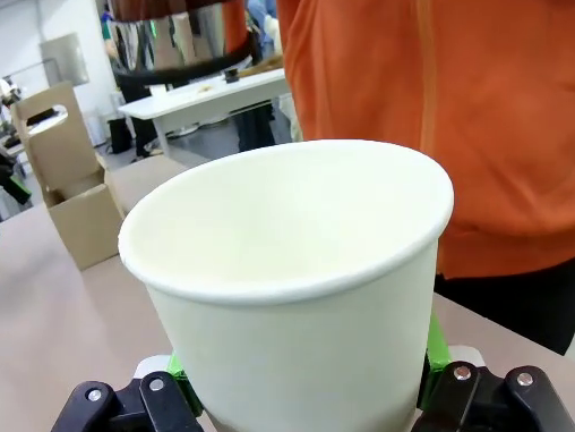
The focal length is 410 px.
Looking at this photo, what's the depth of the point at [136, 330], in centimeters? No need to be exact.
around 35 cm
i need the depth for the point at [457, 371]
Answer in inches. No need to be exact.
around 4 in
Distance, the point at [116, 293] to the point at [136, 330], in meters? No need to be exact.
around 0.08 m
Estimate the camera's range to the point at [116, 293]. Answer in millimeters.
around 413 mm
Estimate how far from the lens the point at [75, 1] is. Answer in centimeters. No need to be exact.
around 470 cm
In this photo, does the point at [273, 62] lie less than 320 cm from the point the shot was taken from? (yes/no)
yes
